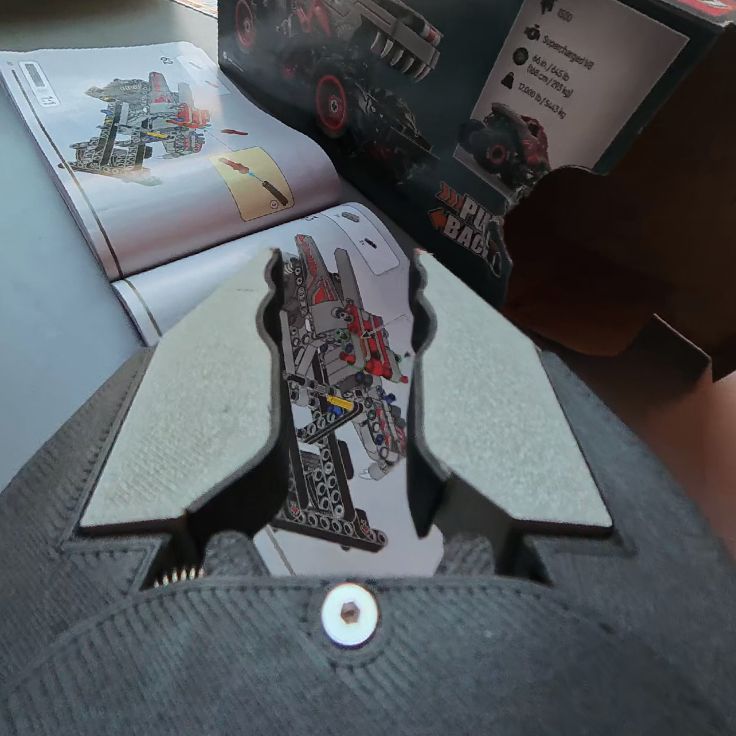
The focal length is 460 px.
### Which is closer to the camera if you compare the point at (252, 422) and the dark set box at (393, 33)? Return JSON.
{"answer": "point at (252, 422)"}

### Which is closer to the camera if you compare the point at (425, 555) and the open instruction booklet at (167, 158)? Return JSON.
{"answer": "point at (425, 555)"}

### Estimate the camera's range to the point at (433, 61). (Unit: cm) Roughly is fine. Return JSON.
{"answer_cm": 18}

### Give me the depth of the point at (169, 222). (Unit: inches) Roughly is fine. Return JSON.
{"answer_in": 8}

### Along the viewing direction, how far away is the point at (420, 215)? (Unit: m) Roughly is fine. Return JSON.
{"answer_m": 0.24}

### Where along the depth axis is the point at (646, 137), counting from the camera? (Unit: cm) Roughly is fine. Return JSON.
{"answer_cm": 21}

